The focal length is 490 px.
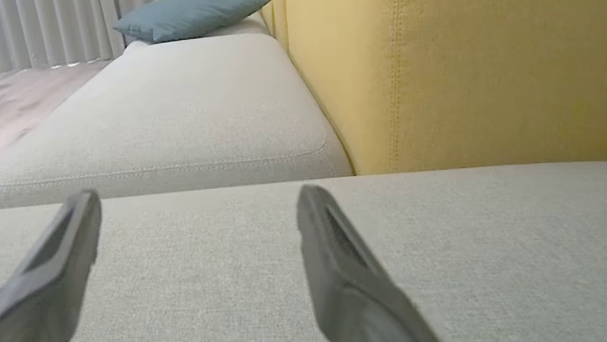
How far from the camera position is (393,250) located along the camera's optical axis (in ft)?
1.204

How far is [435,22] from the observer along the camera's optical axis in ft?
1.877

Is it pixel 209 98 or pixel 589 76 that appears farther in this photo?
pixel 209 98

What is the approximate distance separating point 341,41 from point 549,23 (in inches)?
10.97

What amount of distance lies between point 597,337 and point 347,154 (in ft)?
1.681

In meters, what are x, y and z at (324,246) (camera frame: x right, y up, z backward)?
(0.003, -0.014, -0.094)

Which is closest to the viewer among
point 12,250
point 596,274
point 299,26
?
point 596,274

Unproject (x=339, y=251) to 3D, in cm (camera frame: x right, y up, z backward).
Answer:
(0.6, -1.5, -9.3)

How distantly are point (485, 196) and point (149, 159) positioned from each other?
0.423 m

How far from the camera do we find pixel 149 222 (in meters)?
0.416

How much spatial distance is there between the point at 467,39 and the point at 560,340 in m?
0.372

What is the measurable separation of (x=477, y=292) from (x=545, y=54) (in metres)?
0.369

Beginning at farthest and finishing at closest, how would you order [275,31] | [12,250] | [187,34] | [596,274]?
1. [275,31]
2. [187,34]
3. [12,250]
4. [596,274]

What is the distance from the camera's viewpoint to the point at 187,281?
0.329m

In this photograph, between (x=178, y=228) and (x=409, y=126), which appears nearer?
(x=178, y=228)

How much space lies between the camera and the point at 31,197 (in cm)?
63.4

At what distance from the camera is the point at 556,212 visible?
42.4cm

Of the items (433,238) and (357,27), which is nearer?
(433,238)

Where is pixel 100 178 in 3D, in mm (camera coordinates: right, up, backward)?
(-282, -11, -647)

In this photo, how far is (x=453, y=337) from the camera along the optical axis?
0.288 meters

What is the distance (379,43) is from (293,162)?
0.189 meters

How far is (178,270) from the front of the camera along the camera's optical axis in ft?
1.117

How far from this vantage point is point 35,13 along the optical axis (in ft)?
11.295
